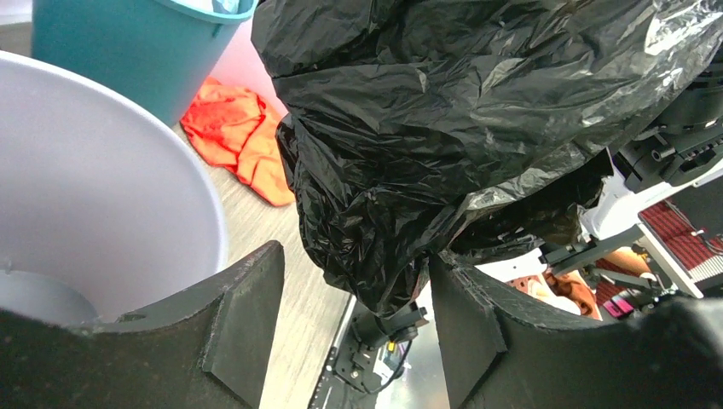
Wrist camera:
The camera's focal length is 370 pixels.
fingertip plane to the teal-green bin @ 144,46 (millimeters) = 343
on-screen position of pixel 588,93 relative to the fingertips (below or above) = above
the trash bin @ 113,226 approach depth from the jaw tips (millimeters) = 131
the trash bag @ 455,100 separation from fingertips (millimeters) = 71
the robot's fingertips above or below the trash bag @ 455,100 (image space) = below
